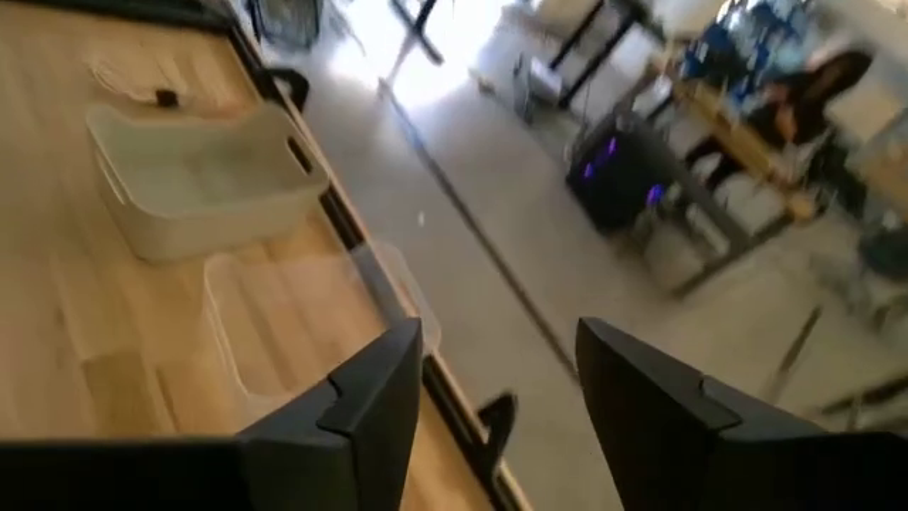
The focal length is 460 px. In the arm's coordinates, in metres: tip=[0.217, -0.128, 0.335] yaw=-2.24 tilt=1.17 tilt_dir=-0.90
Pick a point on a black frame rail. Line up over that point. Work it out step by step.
Black frame rail: pixel (477, 452)
Going straight down, the gripper lands: below the picture
Error right in the picture: about 0.189 m
Error up in the picture: about 0.119 m
Picture right, in the arm's axes = (cos(yaw), sin(yaw)) = (cos(-2.24), sin(-2.24)) = (-0.620, -0.784)
Picture up, in the arm's axes = (-sin(yaw), cos(yaw)) = (0.784, -0.620)
Move = error right * picture right + error up * picture up = 0.189 * (-0.620, -0.784) + 0.119 * (0.784, -0.620) = (-0.024, -0.222) m
New position = tip + move = (0.217, -0.128) + (-0.024, -0.222) = (0.193, -0.350) m
Distance to move = sqrt((-0.024)^2 + (-0.222)^2) = 0.223 m
Lined up before moving (within 0.02 m)? 0.223 >= 0.02, so no
